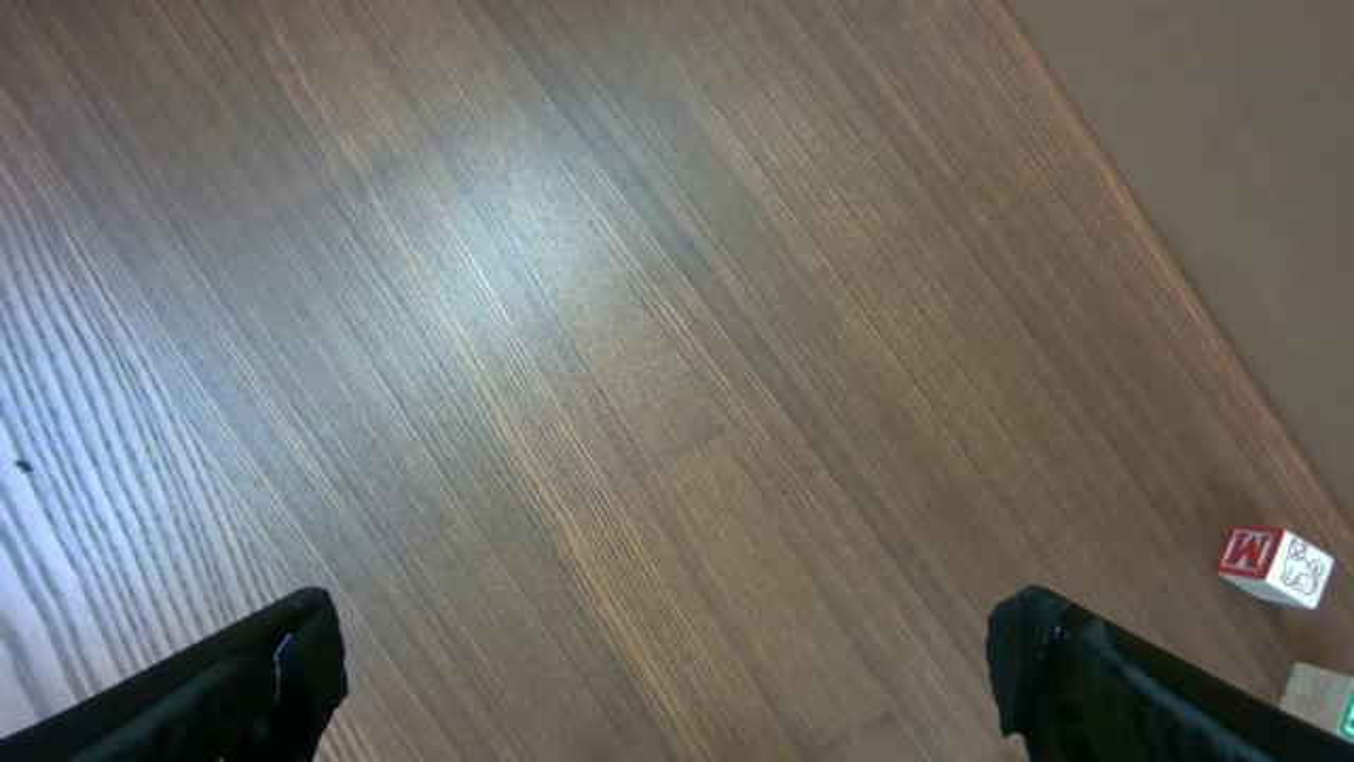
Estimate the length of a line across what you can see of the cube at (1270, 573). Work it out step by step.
Real size ≈ 3.7 cm
Edge pixels: (1259, 597), (1290, 535)
Size in the image = √((1290 − 1259)² + (597 − 535)²) = 69 px
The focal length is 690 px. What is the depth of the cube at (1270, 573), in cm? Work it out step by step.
Distance from the camera = focal length × real size ÷ size in the image = 690 × 3.7 ÷ 69 = 37.0 cm
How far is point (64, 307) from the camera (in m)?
0.33
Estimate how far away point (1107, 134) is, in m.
0.40
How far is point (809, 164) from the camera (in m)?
0.38
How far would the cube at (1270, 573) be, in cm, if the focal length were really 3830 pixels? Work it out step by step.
Distance from the camera = focal length × real size ÷ size in the image = 3830 × 3.7 ÷ 69 = 205.4 cm
